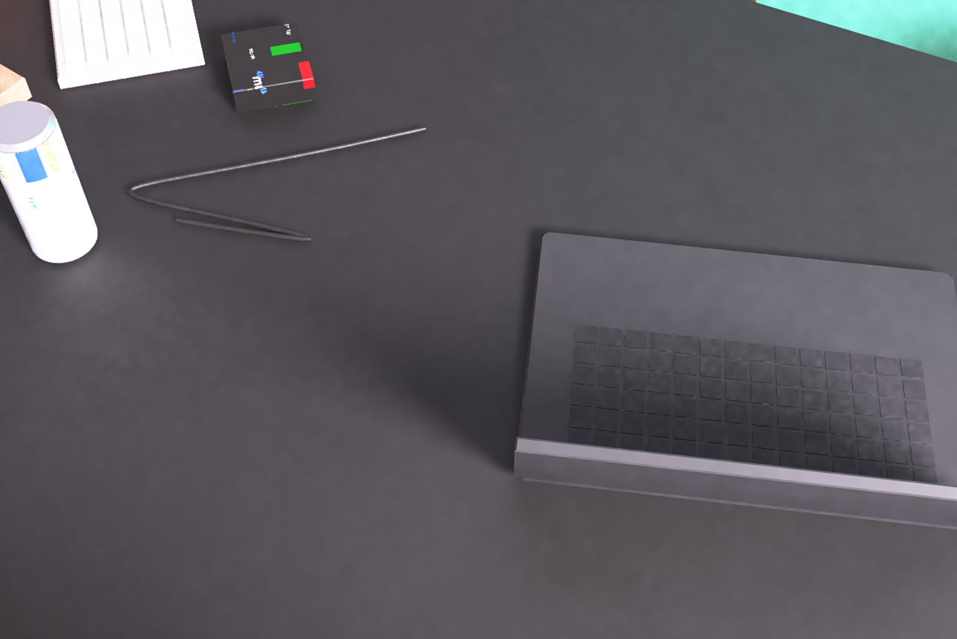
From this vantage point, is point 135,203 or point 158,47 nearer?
point 135,203

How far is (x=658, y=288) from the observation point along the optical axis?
92.4 centimetres

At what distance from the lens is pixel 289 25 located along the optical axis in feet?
3.534

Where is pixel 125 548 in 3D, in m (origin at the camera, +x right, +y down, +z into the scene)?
(-0.241, 0.156, 0.797)

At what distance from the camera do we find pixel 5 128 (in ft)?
2.764

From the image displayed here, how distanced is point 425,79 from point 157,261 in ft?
0.997

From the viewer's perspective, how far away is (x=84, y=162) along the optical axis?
1.006m

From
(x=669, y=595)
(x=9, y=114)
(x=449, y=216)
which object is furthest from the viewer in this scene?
(x=449, y=216)

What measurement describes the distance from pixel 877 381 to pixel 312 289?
0.442 meters

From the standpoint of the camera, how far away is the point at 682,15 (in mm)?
1138

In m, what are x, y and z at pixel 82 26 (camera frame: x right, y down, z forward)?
(-0.369, -0.273, 1.089)

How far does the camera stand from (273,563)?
79.3 centimetres

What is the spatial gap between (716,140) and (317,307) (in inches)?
15.34

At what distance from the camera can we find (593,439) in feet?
2.762

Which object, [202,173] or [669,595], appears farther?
[202,173]

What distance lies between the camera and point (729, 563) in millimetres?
800

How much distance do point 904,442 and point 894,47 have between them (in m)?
0.452
